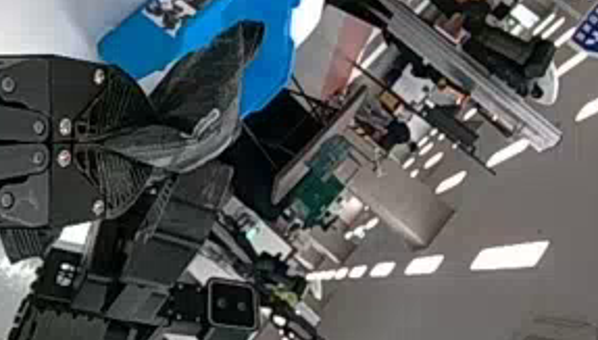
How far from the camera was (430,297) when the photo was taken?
17.799 feet

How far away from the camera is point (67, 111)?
0.15m

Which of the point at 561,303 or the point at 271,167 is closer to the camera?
the point at 271,167

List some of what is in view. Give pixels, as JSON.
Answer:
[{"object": "packet", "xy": [203, 117]}]

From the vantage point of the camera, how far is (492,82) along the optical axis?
186.6 cm

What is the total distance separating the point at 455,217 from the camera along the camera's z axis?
21.829ft

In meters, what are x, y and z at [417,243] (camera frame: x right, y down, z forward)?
(1.876, 1.147, 7.231)

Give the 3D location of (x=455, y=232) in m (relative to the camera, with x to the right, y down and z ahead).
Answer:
(2.126, 0.846, 6.212)

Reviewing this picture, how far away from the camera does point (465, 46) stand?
1892 millimetres

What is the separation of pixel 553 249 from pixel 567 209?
506 millimetres

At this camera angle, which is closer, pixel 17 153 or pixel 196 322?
pixel 17 153

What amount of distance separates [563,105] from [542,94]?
5.12m

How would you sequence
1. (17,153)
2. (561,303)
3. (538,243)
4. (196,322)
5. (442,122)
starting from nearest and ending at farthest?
(17,153) → (196,322) → (561,303) → (538,243) → (442,122)

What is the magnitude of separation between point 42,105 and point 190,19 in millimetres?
277

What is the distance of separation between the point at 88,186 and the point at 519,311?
419.6 cm

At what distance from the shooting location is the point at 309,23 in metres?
0.85

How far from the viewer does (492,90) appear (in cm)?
185.7

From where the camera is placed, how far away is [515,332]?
357.2 cm
